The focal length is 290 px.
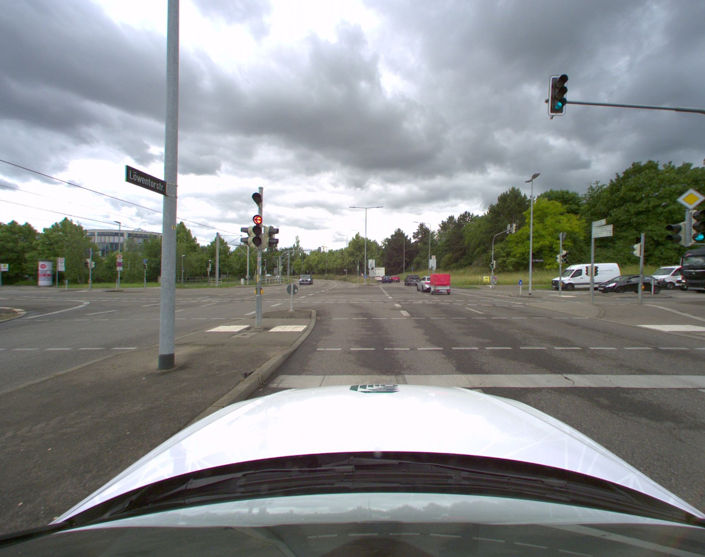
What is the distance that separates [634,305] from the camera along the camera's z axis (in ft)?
39.8

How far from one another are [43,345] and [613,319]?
15.4 meters

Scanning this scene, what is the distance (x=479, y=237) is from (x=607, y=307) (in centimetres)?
4771

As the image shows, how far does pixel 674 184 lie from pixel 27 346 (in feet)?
204

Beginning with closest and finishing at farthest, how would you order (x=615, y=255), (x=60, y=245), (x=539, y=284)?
1. (x=539, y=284)
2. (x=615, y=255)
3. (x=60, y=245)

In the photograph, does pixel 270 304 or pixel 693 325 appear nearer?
pixel 693 325

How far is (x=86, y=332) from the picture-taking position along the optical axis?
28.2ft

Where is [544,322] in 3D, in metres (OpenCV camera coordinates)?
(5.90, 1.33, 8.67)

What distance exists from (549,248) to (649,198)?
14.6 meters

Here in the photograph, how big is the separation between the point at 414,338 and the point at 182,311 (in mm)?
10944

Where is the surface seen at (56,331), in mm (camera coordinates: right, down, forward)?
(-8370, 1485, 8901)

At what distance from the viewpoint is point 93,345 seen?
7000 mm

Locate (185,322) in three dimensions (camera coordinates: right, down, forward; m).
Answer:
(-5.44, 1.41, 10.00)

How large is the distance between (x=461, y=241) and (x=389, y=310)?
56.1 m

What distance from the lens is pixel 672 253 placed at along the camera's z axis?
37.3 meters

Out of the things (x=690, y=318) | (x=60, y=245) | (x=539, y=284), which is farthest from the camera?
(x=60, y=245)

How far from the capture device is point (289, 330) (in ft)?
26.0

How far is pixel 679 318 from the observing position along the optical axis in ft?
28.8

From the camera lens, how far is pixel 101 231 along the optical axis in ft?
238

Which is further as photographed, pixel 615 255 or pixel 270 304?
pixel 615 255

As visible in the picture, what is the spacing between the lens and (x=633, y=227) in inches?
1607

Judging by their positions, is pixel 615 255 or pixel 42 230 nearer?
pixel 615 255

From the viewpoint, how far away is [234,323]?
9.46 m
